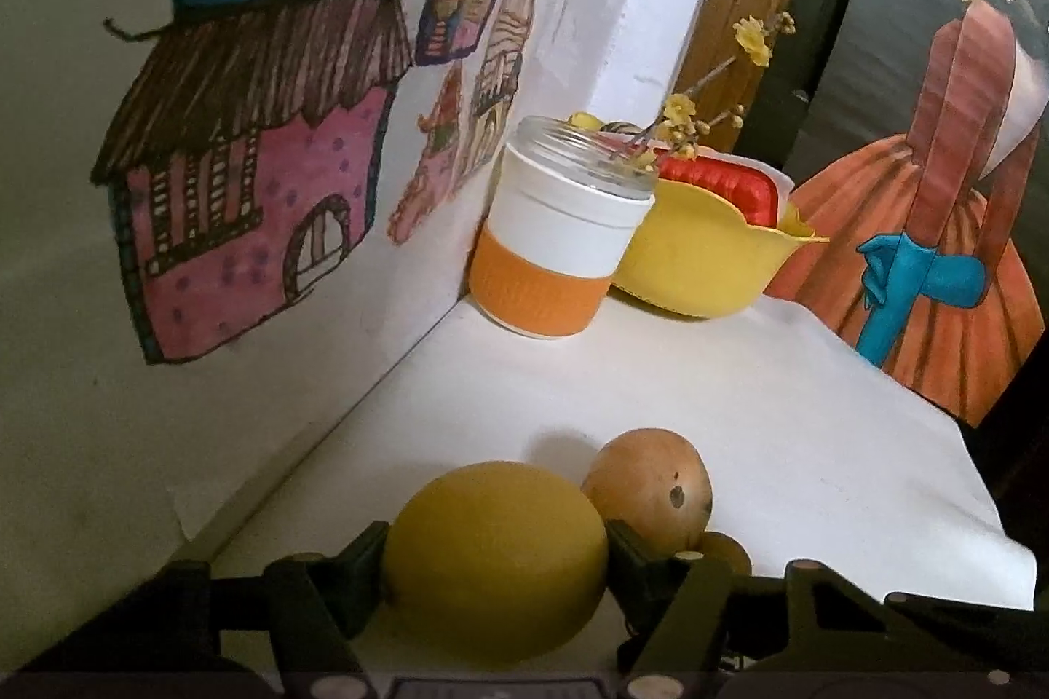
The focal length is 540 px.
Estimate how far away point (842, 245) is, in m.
0.648
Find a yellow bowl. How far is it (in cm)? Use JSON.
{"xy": [696, 260], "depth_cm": 32.1}
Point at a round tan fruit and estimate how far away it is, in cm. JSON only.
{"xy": [647, 480], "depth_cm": 17.1}
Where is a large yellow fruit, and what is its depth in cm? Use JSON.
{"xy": [498, 553], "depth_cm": 12.0}
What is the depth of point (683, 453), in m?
0.180
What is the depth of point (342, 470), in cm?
18.9
